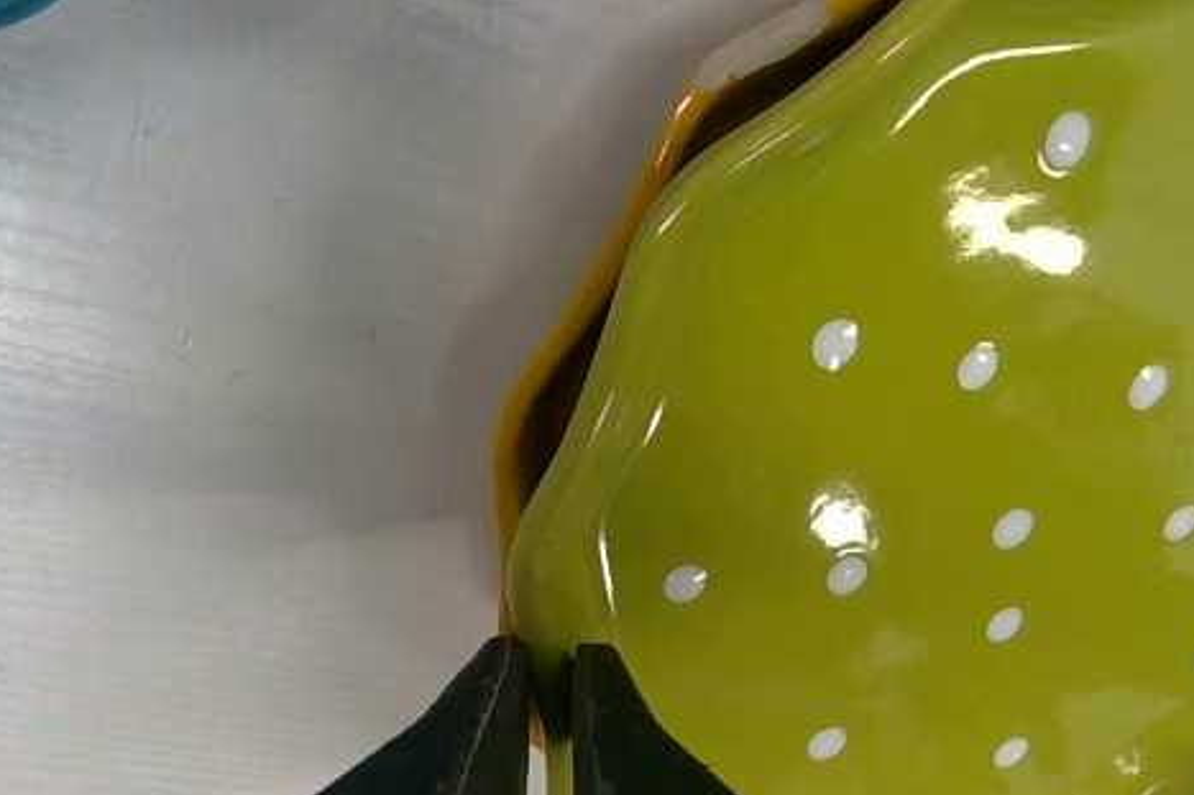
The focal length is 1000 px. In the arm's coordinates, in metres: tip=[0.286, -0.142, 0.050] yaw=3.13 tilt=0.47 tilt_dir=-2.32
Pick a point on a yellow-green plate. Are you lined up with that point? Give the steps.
Yellow-green plate: at (1011, 428)
Going straight down, the gripper lands at: (553, 659)
Offset right in the picture ~ 0.076 m
Offset up in the picture ~ 0.027 m
Picture right, in the arm's axes = (cos(yaw), sin(yaw)) = (cos(3.13), sin(3.13)) = (-1.000, 0.012)
Picture up, in the arm's axes = (-sin(yaw), cos(yaw)) = (-0.012, -1.000)
Move = offset right * picture right + offset up * picture up = 0.076 * (-1.000, 0.012) + 0.027 * (-0.012, -1.000) = (-0.076, -0.026) m
Goal = tip + move = (0.286, -0.142) + (-0.076, -0.026) = (0.210, -0.168) m
Distance to move = sqrt((-0.076)**2 + (-0.026)**2) = 0.080 m
Lined up (within 0.02 m)? 0.080 >= 0.02, so no
